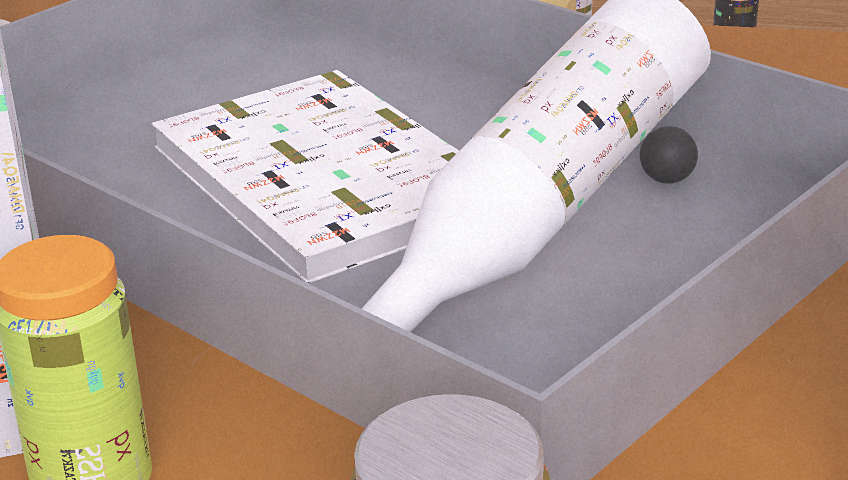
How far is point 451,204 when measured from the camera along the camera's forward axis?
85.8cm

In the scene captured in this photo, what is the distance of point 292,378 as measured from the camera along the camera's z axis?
84.6 cm

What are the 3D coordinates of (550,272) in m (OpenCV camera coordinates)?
(0.080, 0.020, 0.943)

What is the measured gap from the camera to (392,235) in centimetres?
96.5

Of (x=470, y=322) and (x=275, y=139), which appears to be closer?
(x=470, y=322)

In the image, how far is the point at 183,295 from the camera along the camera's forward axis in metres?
0.888

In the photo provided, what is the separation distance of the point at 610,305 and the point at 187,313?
25.4 centimetres

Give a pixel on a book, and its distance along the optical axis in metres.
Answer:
[311,169], 1.029 metres

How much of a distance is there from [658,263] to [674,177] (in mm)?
95

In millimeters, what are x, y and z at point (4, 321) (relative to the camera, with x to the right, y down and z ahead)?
(-198, 38, 707)

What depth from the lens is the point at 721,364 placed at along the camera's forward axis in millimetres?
854

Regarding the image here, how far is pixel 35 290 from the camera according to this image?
69.4cm

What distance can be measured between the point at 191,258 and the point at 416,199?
18.2 cm

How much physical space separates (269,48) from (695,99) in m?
0.378

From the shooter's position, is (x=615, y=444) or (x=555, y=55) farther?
(x=555, y=55)

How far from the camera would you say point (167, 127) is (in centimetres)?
109.2

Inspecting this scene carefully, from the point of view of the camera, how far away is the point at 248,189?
39.65 inches

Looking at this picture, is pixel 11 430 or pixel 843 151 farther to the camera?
pixel 843 151

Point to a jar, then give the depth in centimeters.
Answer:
[72, 362], 70.8 centimeters
